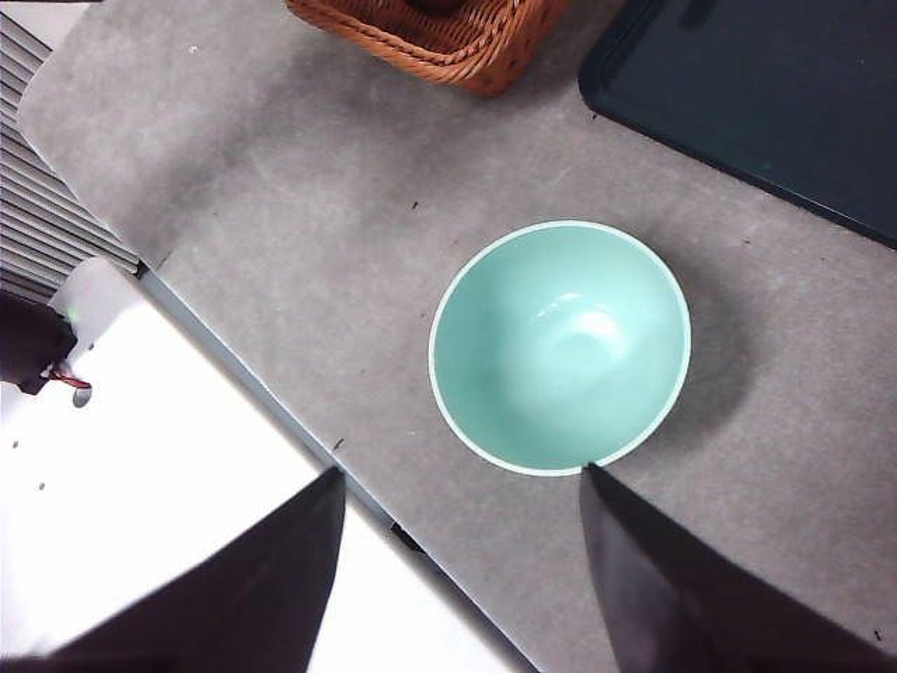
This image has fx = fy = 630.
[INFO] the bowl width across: 4.5 in
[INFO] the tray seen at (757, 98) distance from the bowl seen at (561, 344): 6.5 in
